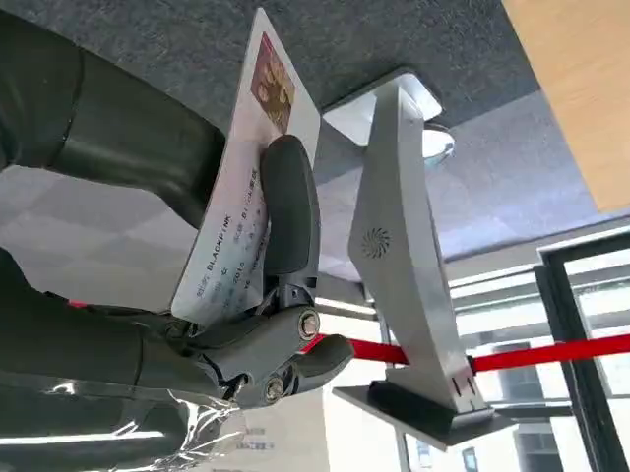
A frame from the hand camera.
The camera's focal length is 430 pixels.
estimated depth of point (590, 218) ... 2.51 meters
point (486, 131) depth estimate ... 1.58 meters
d(point (413, 230), point (494, 286)) ... 2.19 meters
range to point (494, 286) ... 3.12 meters
point (387, 108) z-depth ... 1.28 meters
